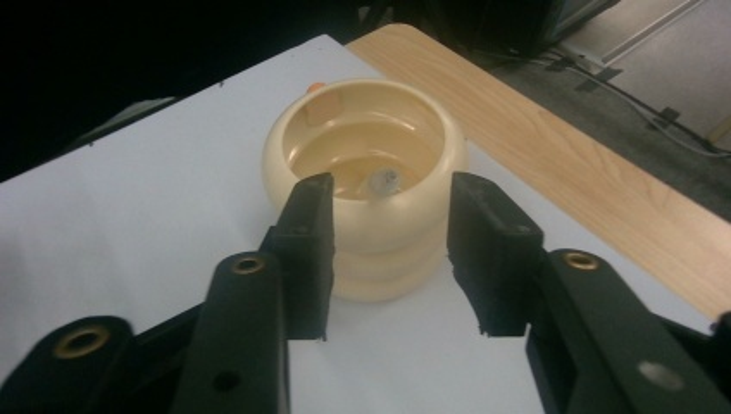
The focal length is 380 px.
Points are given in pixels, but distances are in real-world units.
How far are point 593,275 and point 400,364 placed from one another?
16.8 centimetres

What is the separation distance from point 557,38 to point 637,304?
1.875 metres

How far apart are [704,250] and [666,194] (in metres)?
0.051

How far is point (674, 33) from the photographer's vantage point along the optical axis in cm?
161.1

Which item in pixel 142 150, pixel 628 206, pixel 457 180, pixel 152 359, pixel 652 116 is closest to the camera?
pixel 152 359

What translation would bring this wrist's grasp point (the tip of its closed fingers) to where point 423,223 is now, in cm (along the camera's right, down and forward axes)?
(1.7, 0.1, 5.5)

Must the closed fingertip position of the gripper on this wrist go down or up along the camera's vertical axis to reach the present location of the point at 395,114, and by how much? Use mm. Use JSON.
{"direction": "up", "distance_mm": 60}

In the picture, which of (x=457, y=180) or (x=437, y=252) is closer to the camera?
(x=457, y=180)

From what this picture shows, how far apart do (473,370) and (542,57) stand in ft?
5.434

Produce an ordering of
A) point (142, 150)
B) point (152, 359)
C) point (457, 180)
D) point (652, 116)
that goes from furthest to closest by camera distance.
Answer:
1. point (652, 116)
2. point (142, 150)
3. point (457, 180)
4. point (152, 359)

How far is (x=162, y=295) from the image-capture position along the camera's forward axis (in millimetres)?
245

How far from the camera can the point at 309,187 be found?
0.322 ft

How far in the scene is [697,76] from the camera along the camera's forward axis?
1.445 meters

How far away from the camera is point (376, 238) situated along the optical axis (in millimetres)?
165

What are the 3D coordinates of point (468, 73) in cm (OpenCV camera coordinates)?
(10.8, -14.0, 39.3)

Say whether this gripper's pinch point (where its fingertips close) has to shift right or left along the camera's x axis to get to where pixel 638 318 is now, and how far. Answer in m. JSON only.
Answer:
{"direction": "right", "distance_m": 0.034}

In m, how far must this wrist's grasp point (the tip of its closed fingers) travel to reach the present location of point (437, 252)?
0.121

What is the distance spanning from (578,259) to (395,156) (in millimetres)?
168

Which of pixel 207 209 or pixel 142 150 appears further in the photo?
pixel 142 150

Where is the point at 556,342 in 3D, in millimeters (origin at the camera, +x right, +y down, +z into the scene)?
(34, 24, 66)

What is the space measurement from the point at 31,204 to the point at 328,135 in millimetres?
253

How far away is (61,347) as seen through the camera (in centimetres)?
5.5

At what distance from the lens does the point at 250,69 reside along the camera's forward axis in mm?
379

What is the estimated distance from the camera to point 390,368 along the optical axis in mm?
214

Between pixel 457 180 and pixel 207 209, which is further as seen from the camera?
pixel 207 209

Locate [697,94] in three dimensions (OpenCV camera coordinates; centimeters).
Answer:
(124.1, -42.0, 139.0)

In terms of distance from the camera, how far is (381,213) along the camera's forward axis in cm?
16.0
